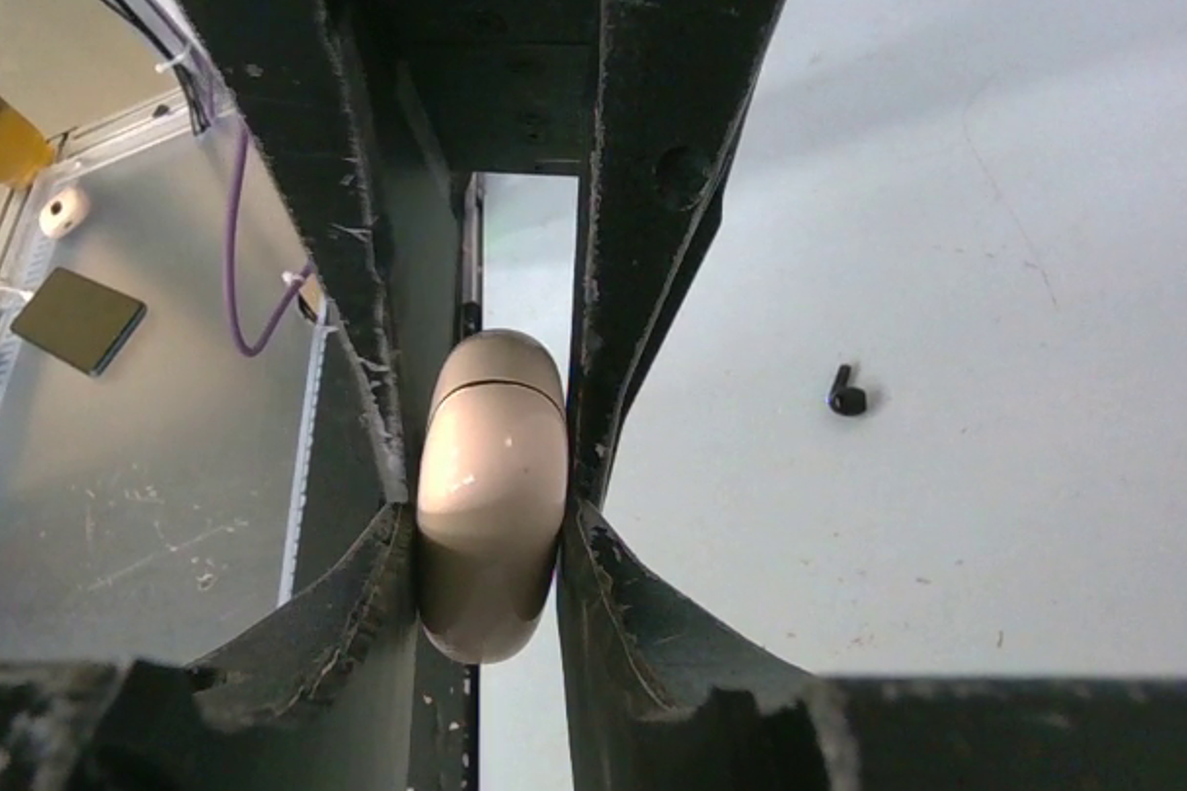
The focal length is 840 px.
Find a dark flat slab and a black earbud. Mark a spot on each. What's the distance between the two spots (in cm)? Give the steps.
Dark flat slab: pixel (81, 319), depth ≈ 73.1 cm
Black earbud: pixel (846, 391), depth ≈ 42.3 cm
Offset across the image ≈ 54.4 cm
Depth offset = 73.1 - 42.3 = 30.8 cm
Distance = √(offset across the image² + depth offset²) = √(54.4² + 30.8²) = 62.5 cm
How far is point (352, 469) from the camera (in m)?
0.535
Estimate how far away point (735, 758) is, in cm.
4.6
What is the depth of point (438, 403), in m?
0.131
